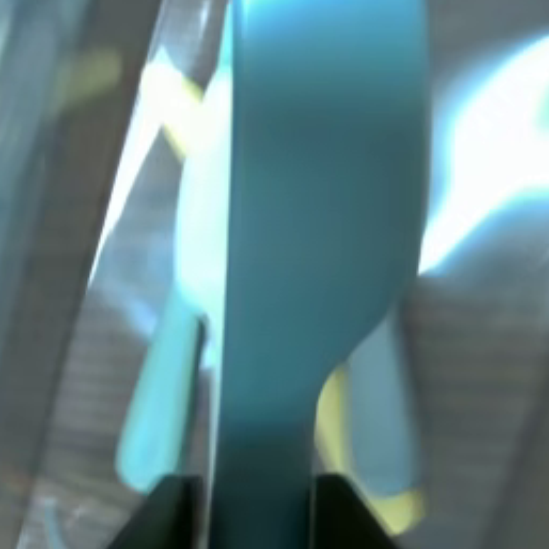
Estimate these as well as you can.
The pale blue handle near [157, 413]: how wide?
Roughly 0.020 m
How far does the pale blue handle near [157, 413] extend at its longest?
Roughly 0.071 m
